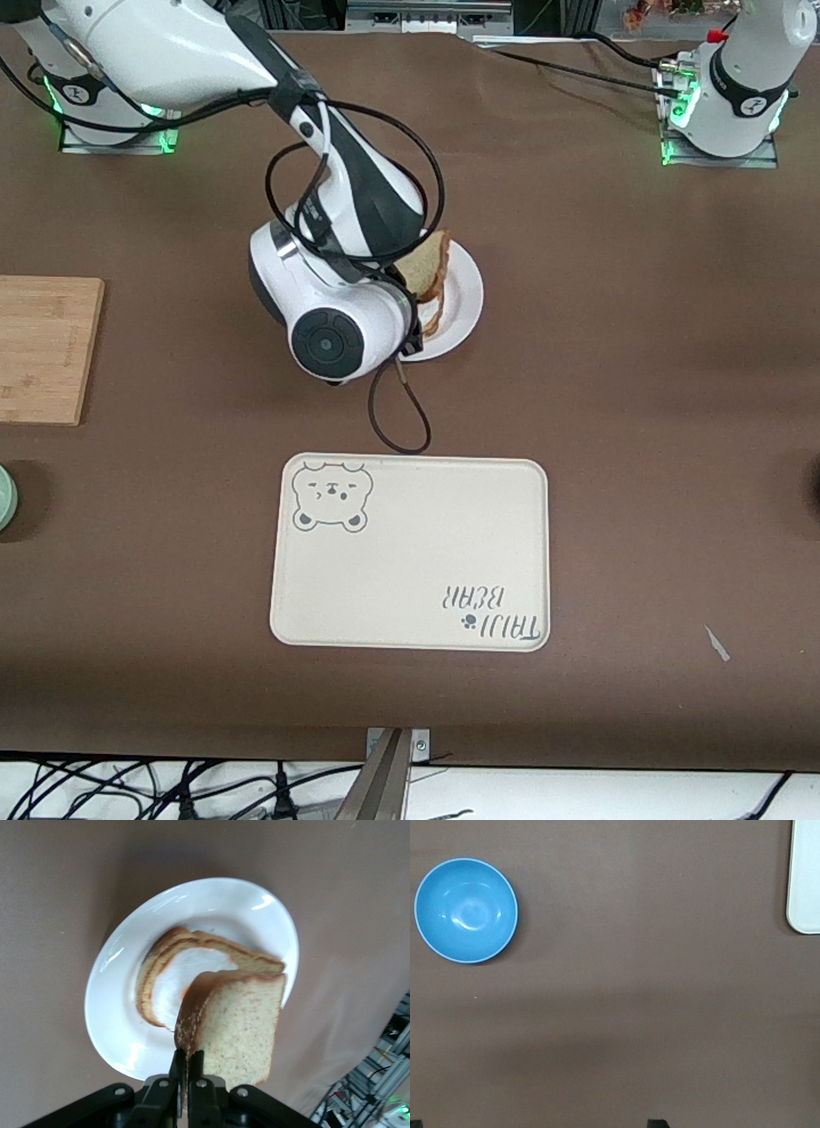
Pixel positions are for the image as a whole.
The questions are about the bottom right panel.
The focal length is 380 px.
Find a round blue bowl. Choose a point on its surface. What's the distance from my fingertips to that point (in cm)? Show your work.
Where the fingertips would meet: at (536, 1127), depth: about 16.4 cm
Round blue bowl: at (466, 909), depth: about 53.5 cm
Forward = object depth - fingertip depth = 53.5 - 16.4 = 37.1 cm
Right of the fingertips: about -12.3 cm
Down from the fingertips: about -16.9 cm
Distance = sqrt(forward^2 + right^2 + down^2) = sqrt(37.1^2 + (-12.3)^2 + (-16.9)^2) = 42.6 cm
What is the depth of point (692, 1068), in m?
0.588
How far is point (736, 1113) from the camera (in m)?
0.602
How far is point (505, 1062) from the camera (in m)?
0.584
